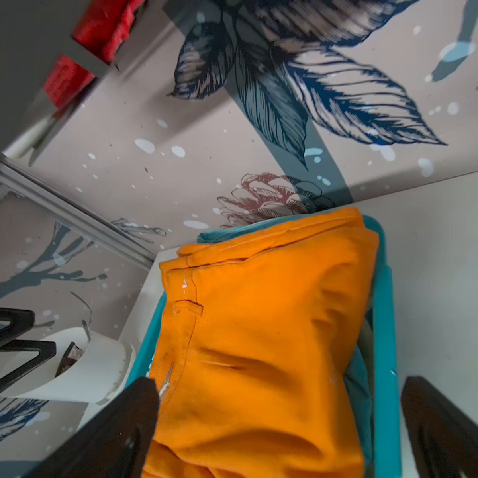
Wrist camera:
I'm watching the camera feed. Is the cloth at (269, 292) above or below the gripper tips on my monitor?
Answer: Above
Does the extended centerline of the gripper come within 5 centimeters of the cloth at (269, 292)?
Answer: No
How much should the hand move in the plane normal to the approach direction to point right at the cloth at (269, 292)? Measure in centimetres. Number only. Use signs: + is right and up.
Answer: (-0.8, -7.6)
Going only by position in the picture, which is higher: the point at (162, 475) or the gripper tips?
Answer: The gripper tips
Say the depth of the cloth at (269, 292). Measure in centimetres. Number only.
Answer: 26.4
